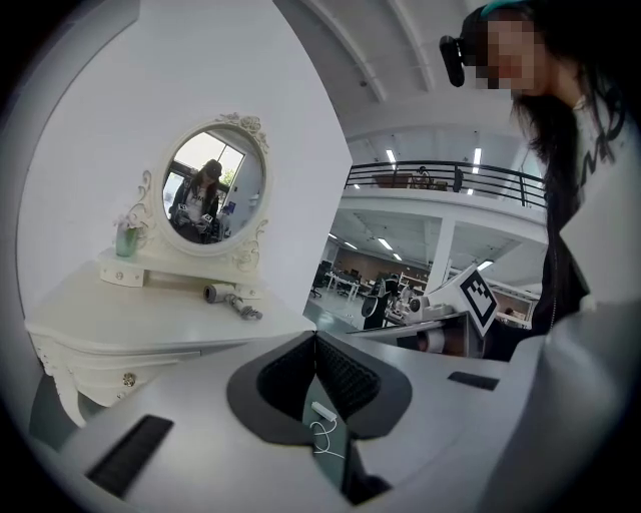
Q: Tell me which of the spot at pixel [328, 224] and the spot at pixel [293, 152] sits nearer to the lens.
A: Comparing how far the spot at pixel [328, 224] and the spot at pixel [293, 152] are from the camera, the nearer is the spot at pixel [293, 152].
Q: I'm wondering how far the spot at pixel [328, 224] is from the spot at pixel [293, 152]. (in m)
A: The distance from the spot at pixel [293, 152] to the spot at pixel [328, 224] is 0.605 m.
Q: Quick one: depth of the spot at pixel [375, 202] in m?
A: The depth of the spot at pixel [375, 202] is 2.883 m.
